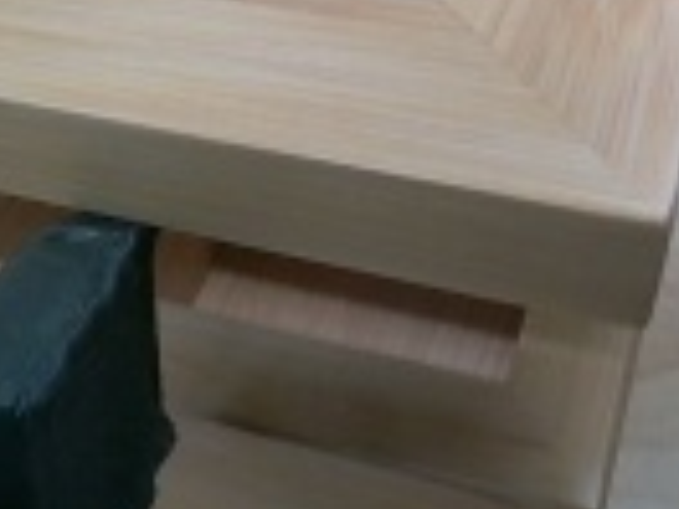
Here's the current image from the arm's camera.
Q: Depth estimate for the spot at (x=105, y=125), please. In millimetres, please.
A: 83 millimetres
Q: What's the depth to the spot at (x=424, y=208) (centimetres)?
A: 7.8 centimetres
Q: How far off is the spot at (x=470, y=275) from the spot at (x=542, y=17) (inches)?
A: 0.9 inches
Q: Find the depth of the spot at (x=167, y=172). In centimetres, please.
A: 8.4 centimetres
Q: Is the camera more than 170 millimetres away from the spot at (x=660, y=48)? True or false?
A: false
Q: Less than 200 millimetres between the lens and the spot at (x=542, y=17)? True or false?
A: true
